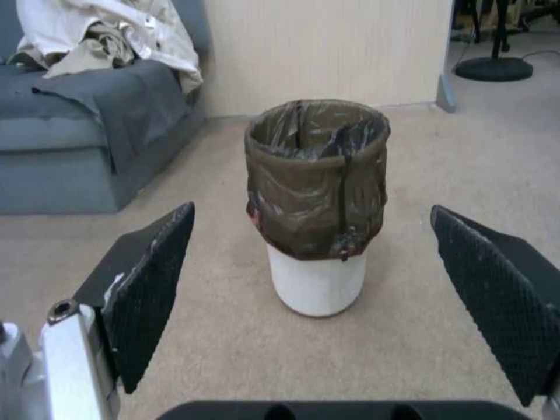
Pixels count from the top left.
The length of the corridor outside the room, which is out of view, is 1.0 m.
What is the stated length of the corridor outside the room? The stated length of the corridor is 1.0 m.
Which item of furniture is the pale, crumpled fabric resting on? On the grey-blue sofa
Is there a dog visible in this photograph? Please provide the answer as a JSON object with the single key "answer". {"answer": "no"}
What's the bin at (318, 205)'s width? 9.4 in or so.
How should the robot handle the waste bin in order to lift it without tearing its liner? It should grip the bin gently around its rigid body from both sides and keep it upright, without pulling on the thin plastic.
